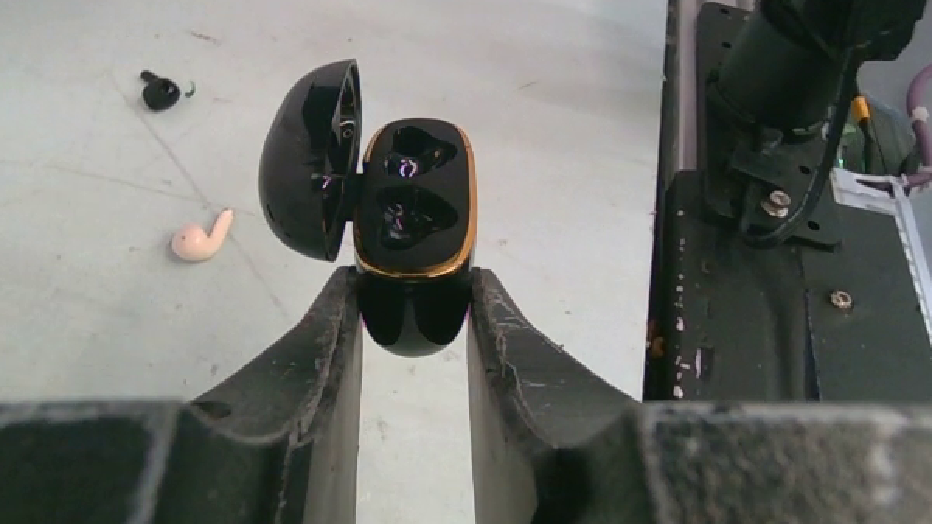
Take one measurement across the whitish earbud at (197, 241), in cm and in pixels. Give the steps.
Real size ≈ 2.6 cm
Edge pixels: (171, 252), (229, 229)
Apparent size = √((229 − 171)² + (252 − 229)²) = 62 px
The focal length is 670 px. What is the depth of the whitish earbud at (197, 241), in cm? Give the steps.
Depth = focal length × real size / apparent size = 670 × 2.6 / 62 = 28.1 cm
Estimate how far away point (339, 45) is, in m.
0.395
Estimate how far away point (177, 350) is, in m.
0.261
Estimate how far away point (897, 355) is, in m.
0.297
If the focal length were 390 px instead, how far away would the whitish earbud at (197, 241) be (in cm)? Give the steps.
Depth = focal length × real size / apparent size = 390 × 2.6 / 62 = 16.4 cm
